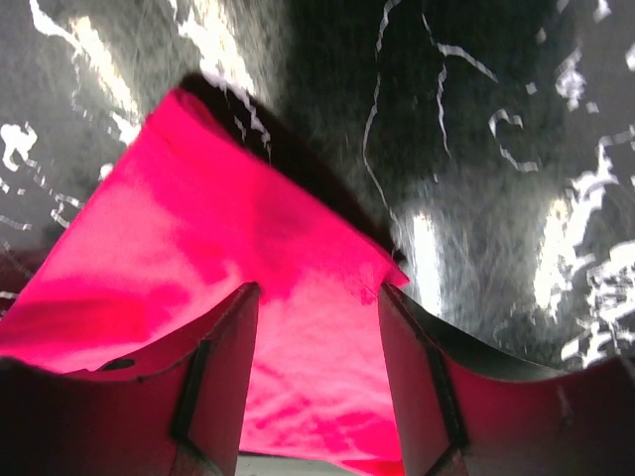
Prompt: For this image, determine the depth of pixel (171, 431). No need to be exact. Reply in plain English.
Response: 63 mm from the camera.

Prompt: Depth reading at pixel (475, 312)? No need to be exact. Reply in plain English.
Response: 168 mm from the camera.

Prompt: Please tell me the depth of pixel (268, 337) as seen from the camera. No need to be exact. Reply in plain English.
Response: Looks like 190 mm.

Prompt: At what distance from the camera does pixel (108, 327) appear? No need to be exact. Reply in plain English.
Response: About 174 mm from the camera.

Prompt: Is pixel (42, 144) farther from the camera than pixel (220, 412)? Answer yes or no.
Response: Yes

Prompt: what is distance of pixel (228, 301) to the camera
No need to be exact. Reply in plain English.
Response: It's about 125 mm away.

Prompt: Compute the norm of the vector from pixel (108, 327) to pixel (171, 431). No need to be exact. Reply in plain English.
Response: 132 mm or so.

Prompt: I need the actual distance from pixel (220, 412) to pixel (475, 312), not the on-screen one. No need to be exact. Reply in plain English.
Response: The distance is about 119 mm.

